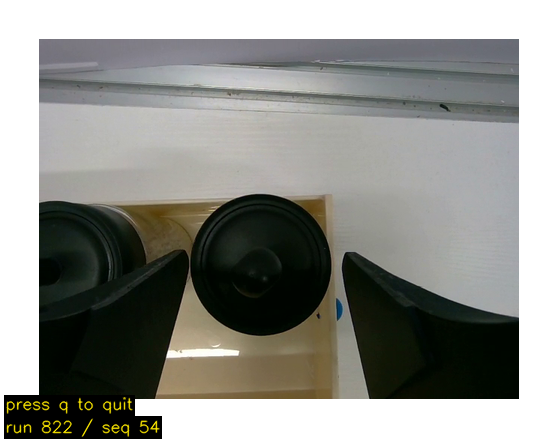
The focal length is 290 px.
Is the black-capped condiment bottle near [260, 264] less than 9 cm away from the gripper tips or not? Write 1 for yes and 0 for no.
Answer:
1
